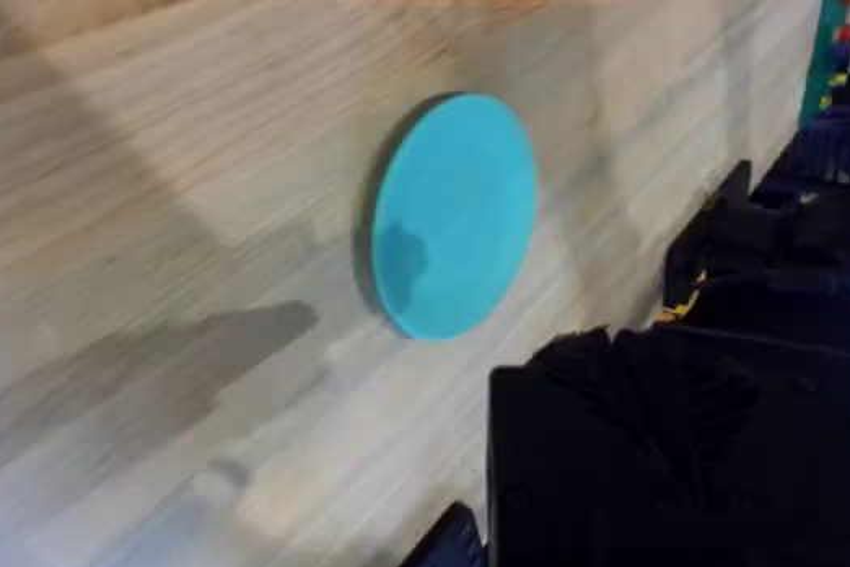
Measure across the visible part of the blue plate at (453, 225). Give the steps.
Real size ≈ 11.2 cm
Edge pixels: (430, 337), (478, 96)
Size in pixels = sqrt((478 - 430)^2 + (337 - 96)^2) = 246 px
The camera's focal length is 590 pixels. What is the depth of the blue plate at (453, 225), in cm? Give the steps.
Distance from the camera = focal length * real size / size in pixels = 590 * 11.2 / 246 = 26.9 cm
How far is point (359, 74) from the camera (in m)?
0.216
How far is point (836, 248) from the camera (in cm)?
50.2
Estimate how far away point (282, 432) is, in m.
0.236
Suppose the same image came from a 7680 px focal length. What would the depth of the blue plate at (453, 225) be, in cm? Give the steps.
Distance from the camera = focal length * real size / size in pixels = 7680 * 11.2 / 246 = 349.7 cm
